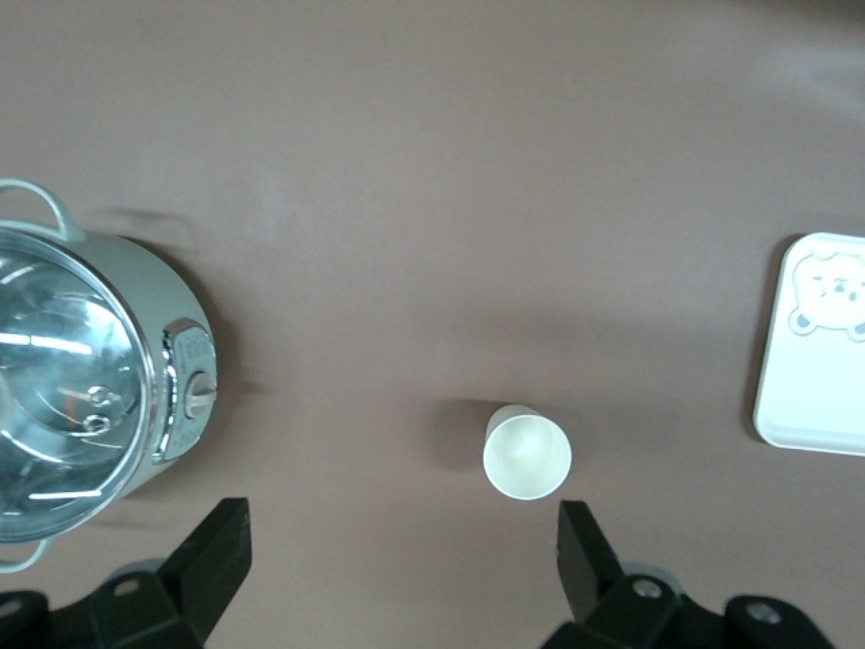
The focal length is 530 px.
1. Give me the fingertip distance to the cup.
391 millimetres
